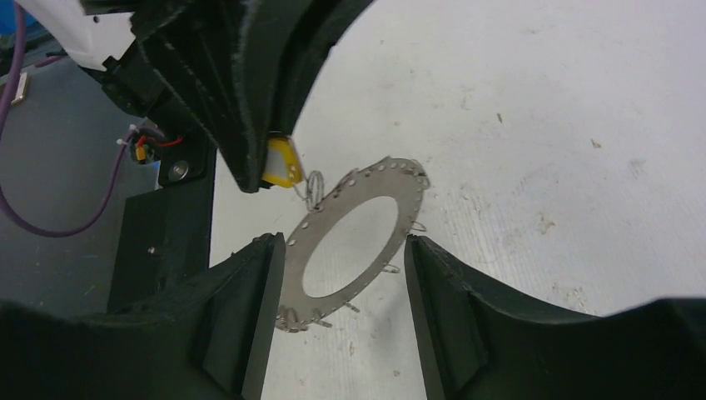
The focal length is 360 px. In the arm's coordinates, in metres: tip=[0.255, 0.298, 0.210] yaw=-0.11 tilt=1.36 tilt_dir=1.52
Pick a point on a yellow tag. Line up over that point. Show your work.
Yellow tag: at (283, 174)
Going straight down, the gripper lands at: (409, 319)
Error right in the picture ≈ -0.026 m
Error up in the picture ≈ 0.031 m
Picture right, in the arm's axes = (cos(yaw), sin(yaw)) = (cos(-0.11), sin(-0.11)) = (0.994, -0.110)
Picture up, in the arm's axes = (-sin(yaw), cos(yaw)) = (0.110, 0.994)
Move = error right × picture right + error up × picture up = -0.026 × (0.994, -0.110) + 0.031 × (0.110, 0.994) = (-0.022, 0.034) m
New position = tip + move = (0.255, 0.298) + (-0.022, 0.034) = (0.233, 0.332) m
Distance to move = √((-0.022)² + 0.034²) = 0.040 m
Lined up already (within 0.02 m)? 0.040 ≥ 0.02, so no
